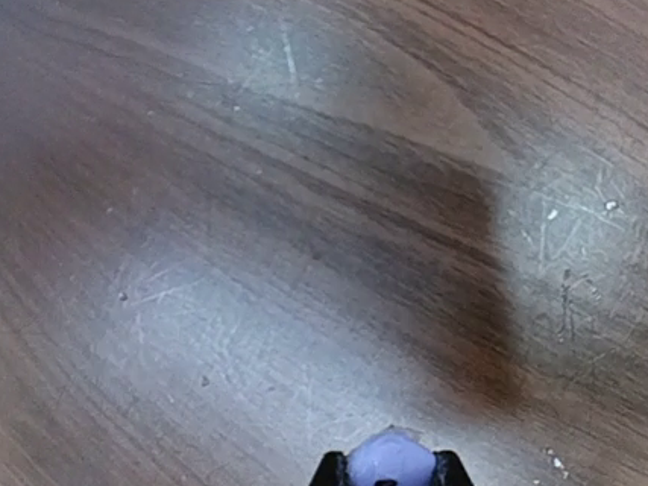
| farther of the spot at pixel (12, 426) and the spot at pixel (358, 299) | spot at pixel (12, 426) |
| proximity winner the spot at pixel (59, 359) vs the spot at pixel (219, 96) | spot at pixel (219, 96) |
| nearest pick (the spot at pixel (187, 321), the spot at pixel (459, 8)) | spot at pixel (459, 8) |
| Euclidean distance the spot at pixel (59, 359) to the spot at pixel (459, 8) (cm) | 19.6 |
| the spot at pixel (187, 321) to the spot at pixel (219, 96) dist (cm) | 7.5 |
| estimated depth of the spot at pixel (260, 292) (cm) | 15.9 |
